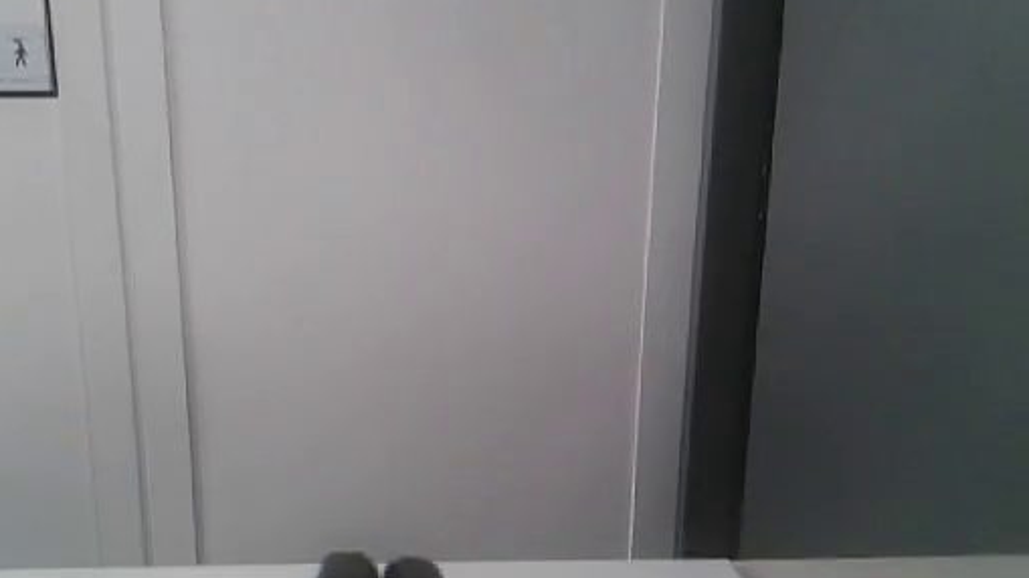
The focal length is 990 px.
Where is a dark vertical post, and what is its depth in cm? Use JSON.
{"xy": [730, 221], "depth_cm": 94.1}
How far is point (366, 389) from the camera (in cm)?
101.8
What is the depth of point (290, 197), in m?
0.974
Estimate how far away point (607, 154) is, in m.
0.960
